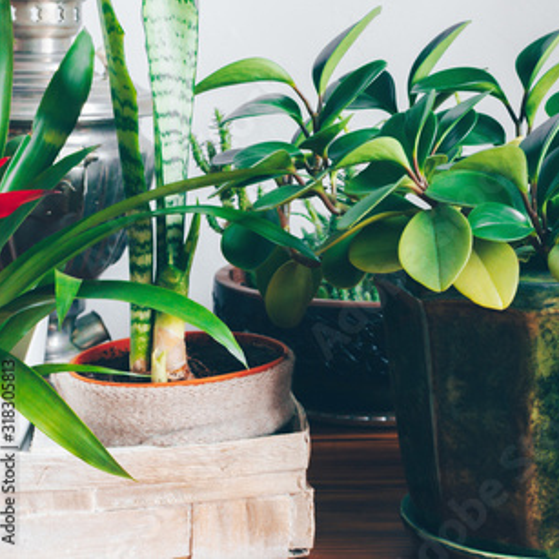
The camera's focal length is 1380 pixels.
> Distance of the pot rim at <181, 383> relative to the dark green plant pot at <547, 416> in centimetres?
21.8 centimetres
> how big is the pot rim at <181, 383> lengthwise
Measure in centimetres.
14.0 centimetres
